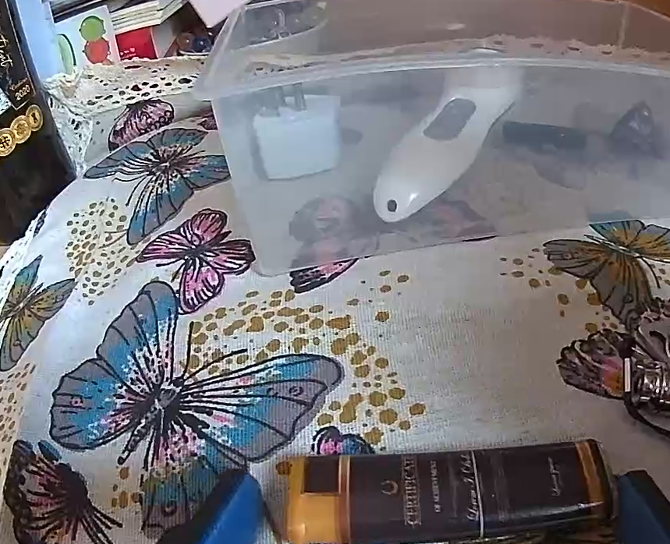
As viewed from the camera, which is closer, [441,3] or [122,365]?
[122,365]

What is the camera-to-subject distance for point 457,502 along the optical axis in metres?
0.09

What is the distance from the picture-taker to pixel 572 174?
0.517ft

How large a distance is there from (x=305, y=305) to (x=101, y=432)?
0.260 feet

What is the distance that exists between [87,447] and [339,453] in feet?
0.26

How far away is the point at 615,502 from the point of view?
8.8 centimetres

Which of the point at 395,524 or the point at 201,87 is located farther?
the point at 201,87

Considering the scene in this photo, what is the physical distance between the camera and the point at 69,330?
0.16 m

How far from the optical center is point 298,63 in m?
0.28

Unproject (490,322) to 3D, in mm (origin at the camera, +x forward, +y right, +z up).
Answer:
(144, 49, -15)

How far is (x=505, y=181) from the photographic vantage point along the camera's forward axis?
15.8 cm

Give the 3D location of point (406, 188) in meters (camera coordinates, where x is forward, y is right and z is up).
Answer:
(0.155, 0.023, 0.028)

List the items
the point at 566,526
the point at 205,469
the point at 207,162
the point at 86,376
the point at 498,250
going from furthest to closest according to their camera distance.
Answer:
the point at 207,162 > the point at 498,250 > the point at 86,376 > the point at 205,469 > the point at 566,526

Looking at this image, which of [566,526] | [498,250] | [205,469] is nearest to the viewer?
[566,526]

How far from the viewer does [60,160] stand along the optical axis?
256 mm

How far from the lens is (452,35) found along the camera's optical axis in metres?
0.28

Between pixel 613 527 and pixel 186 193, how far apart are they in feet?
0.69

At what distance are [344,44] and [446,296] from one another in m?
0.21

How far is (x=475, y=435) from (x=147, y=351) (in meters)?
0.11

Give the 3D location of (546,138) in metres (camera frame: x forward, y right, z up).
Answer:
(0.146, 0.068, 0.047)

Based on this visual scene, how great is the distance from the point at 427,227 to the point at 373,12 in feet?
0.56

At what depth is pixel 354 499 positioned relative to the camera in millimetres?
99

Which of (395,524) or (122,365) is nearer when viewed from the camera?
(395,524)
